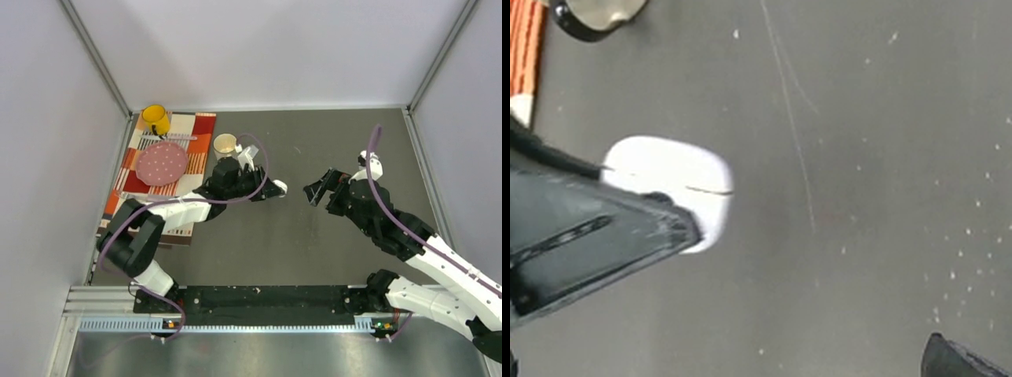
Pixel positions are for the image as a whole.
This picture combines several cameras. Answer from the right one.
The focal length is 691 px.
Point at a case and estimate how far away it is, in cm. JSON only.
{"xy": [681, 181], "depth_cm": 27.9}
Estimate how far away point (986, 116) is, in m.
0.357
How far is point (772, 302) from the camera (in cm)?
41.4
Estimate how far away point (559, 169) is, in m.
0.296
